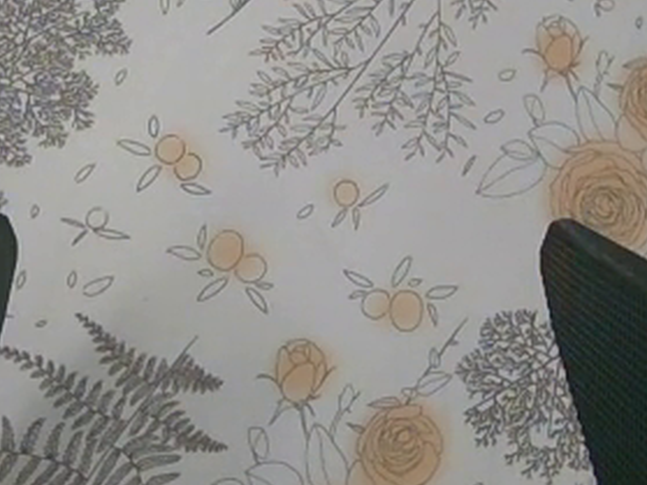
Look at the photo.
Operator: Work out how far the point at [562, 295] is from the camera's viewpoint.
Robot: 14.3 cm.
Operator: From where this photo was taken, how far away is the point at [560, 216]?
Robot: 30.8 cm.
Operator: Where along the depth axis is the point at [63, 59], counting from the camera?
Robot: 28.4 cm.
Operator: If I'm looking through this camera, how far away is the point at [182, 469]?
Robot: 28.5 cm.
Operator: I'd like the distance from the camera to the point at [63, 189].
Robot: 28.3 cm.
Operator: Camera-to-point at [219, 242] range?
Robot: 29.0 cm.
